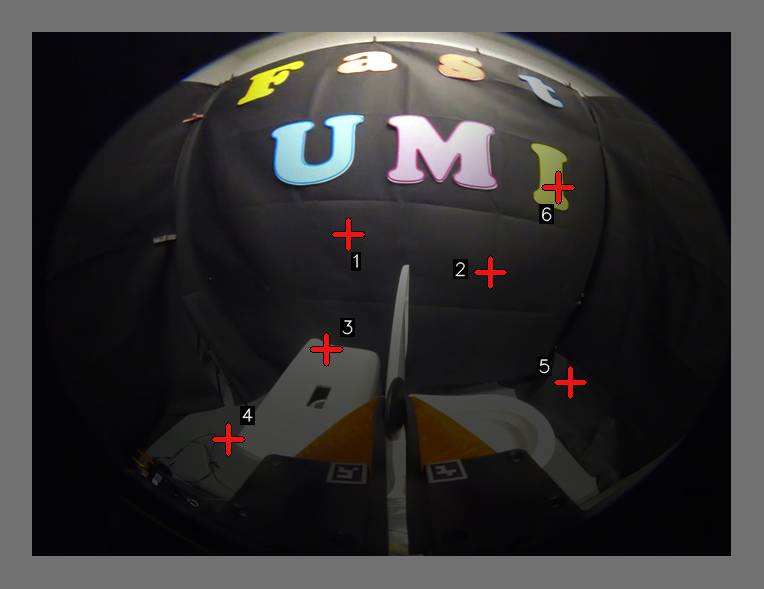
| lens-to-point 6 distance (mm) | 609 |
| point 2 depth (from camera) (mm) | 808 |
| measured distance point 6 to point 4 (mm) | 2019 |
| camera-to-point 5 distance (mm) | 822 |
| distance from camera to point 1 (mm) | 803 |
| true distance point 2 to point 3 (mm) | 647 |
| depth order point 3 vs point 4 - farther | point 4 |
